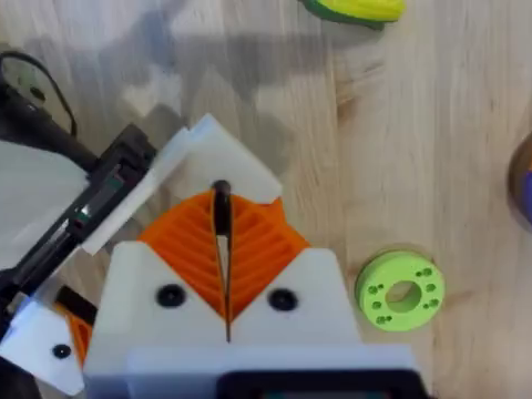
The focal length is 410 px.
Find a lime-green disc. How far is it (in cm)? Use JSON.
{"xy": [399, 266], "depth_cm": 40.5}
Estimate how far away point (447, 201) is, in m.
0.407
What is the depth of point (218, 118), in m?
0.371
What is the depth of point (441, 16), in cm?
35.3
